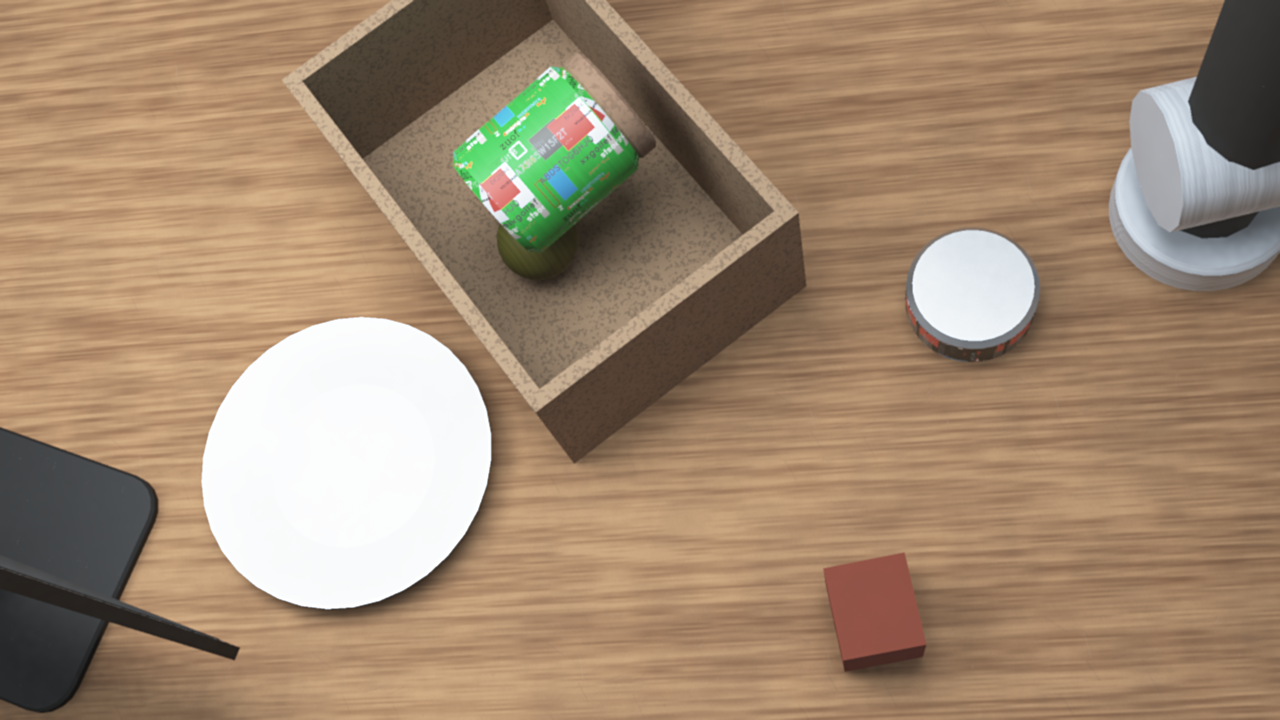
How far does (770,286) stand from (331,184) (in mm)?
349

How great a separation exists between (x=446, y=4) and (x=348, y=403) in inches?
11.21

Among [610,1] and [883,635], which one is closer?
[883,635]

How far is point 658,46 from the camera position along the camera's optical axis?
3.470 ft

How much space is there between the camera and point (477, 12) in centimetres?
101.2

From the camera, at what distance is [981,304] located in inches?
36.18

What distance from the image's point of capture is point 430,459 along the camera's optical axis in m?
0.974

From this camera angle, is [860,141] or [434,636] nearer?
[434,636]

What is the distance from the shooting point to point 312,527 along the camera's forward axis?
971 mm

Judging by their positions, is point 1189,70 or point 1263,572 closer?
point 1263,572

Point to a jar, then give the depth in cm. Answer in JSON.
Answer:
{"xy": [554, 152], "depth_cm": 87.6}

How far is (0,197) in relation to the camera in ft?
3.614

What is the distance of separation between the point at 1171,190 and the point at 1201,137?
3.9 centimetres

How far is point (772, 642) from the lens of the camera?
0.904m

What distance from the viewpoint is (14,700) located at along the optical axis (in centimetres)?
95.6

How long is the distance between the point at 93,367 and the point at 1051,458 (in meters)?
0.677

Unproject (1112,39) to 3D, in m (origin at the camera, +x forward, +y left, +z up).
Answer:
(1.004, -0.333, 0.226)

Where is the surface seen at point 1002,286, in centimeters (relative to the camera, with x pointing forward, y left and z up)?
(92.1, -23.4, 4.7)

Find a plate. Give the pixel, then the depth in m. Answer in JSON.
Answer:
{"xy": [346, 463], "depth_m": 0.982}
